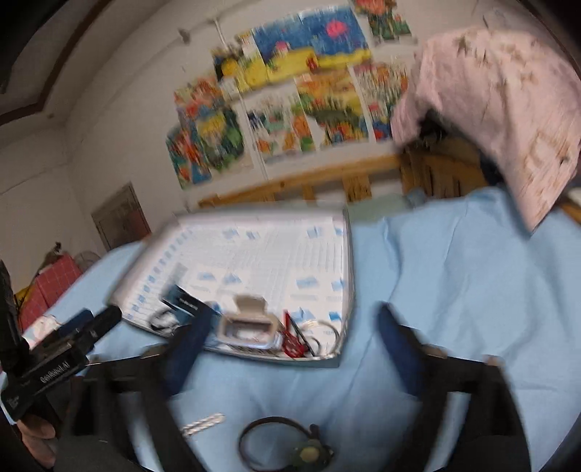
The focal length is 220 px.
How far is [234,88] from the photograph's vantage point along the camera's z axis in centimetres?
87.2

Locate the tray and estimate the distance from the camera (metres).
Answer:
[349,254], 0.259 metres

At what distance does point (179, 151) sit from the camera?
1.088 meters

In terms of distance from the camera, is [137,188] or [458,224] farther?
[137,188]

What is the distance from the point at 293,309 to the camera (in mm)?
238

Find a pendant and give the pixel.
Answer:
(283, 447)

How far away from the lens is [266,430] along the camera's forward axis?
12.7 cm

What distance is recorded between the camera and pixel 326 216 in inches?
14.11

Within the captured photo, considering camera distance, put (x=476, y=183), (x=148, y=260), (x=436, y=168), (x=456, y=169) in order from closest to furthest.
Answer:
(x=148, y=260) → (x=476, y=183) → (x=456, y=169) → (x=436, y=168)

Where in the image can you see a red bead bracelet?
[292, 341]

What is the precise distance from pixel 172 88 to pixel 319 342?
141.1 centimetres

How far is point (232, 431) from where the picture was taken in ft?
0.430

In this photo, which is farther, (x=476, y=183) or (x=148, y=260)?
(x=476, y=183)

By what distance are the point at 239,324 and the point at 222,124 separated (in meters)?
1.076

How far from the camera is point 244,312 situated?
0.690ft

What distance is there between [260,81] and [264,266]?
3.176 feet

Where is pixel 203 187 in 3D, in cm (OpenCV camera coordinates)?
(-50.1, -32.6, 116.3)

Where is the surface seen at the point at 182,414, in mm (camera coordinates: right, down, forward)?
(-108, 165, 151)

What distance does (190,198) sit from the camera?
3.980ft

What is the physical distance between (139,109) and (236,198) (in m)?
0.965
